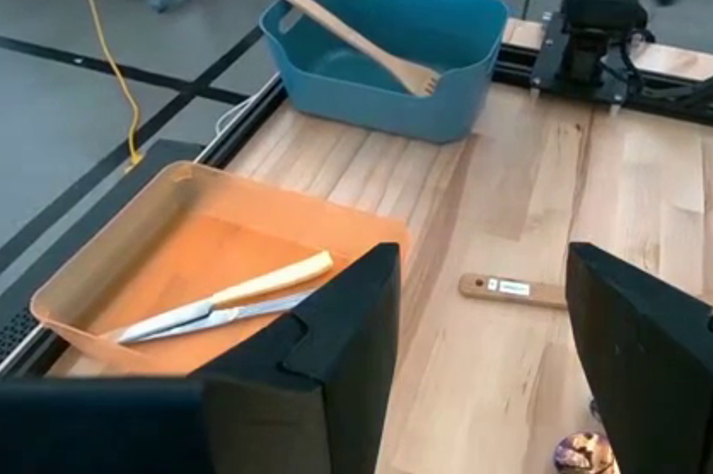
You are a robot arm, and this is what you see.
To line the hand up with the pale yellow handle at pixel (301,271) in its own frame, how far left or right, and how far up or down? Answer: Left: 13.6 cm, down: 20.2 cm
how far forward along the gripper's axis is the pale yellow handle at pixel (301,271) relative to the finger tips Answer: 35.1 cm
